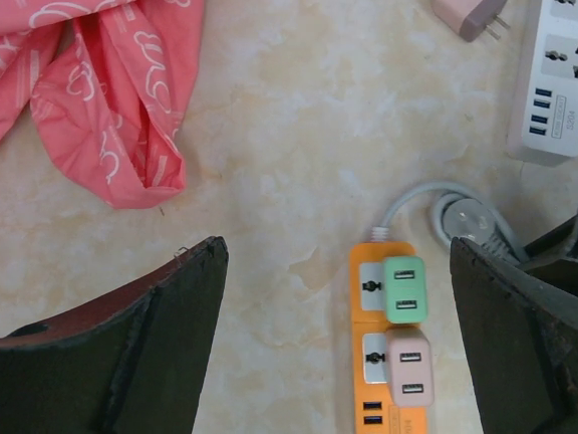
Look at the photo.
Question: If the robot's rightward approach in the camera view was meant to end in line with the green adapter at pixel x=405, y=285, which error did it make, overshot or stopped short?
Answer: Stopped short.

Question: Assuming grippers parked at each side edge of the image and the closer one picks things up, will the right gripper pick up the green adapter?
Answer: Yes.

